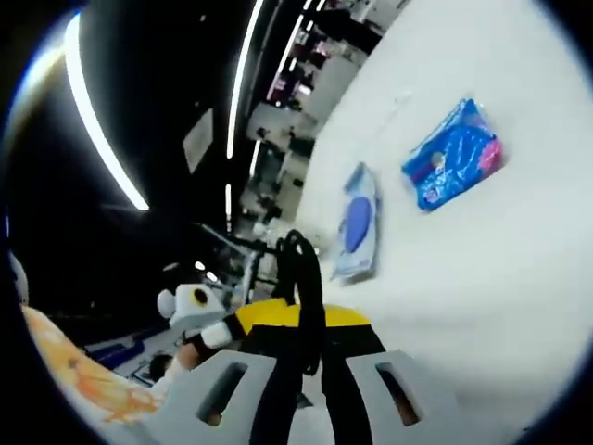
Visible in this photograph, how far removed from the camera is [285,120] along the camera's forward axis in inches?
167.65

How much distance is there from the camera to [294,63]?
2890mm

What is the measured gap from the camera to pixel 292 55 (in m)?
2.477

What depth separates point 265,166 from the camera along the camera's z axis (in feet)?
15.379

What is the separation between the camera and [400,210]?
25.3cm

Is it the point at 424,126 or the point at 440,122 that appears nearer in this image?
the point at 440,122

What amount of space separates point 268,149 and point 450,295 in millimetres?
4811

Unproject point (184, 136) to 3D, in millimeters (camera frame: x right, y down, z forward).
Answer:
(-2051, -1342, 2620)

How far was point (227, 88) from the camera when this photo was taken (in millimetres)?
3167

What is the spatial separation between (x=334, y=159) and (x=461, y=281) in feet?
1.959

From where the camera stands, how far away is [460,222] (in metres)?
0.152

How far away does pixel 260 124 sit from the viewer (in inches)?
169.46

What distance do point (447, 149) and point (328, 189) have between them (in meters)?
0.452

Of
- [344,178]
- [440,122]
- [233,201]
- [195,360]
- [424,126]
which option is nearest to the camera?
[195,360]

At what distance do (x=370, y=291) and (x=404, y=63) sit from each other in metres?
0.516

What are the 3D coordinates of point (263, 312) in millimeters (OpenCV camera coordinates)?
(-40, 88, 162)

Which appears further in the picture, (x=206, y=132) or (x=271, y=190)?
(x=271, y=190)
